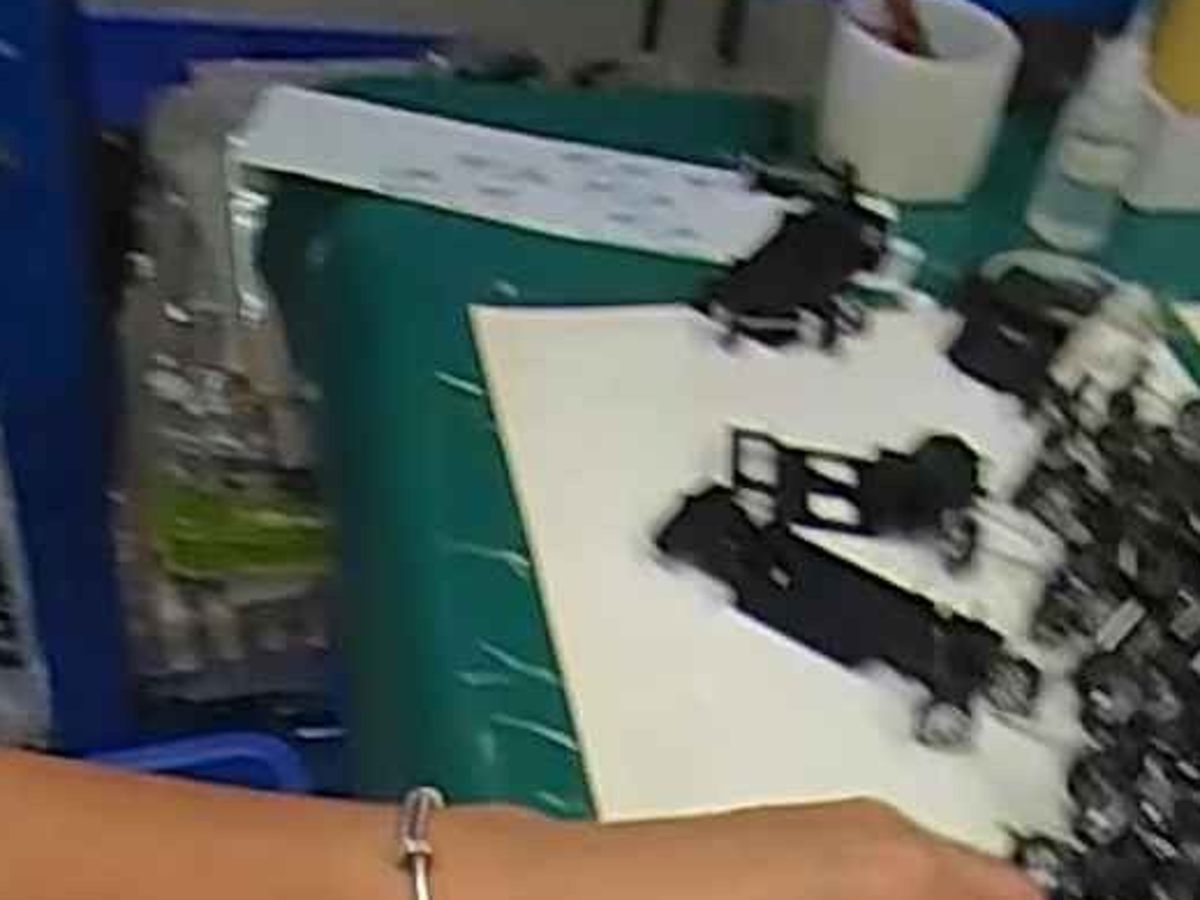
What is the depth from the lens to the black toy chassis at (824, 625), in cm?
52.1
